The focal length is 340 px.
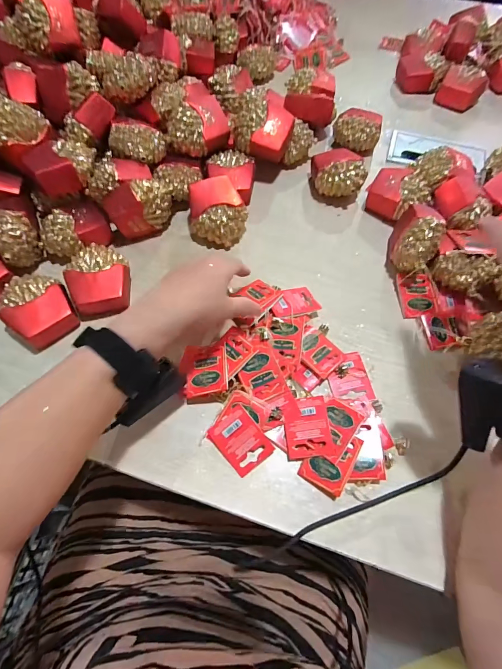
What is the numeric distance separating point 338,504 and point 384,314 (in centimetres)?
23.2

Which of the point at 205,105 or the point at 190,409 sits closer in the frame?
the point at 190,409

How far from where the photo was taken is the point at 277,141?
48.4cm

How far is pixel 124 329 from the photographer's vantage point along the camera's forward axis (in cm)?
27.7

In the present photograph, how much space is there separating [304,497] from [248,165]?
427 mm

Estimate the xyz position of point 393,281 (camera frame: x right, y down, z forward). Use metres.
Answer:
(0.186, -0.069, 0.448)

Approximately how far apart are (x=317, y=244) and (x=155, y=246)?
0.225m

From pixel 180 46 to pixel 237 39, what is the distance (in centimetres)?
14.2

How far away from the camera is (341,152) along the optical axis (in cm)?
51.5

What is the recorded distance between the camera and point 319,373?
379 mm

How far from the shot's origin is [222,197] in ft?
1.463

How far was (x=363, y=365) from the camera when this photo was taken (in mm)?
395

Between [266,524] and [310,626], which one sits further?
[310,626]

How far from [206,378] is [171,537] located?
0.248m

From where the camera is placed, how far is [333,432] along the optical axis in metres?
0.348

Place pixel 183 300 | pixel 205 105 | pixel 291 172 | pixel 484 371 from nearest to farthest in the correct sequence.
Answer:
pixel 484 371
pixel 183 300
pixel 205 105
pixel 291 172

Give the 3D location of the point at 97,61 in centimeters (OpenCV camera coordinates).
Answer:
(-22.8, -40.6, 51.1)

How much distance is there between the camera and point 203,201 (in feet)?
1.453

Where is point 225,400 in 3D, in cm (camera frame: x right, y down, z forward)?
(-2.7, 7.1, 37.1)

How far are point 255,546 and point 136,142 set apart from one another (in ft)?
1.844

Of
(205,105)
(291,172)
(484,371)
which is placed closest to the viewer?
(484,371)

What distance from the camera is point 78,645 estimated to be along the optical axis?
0.342 meters
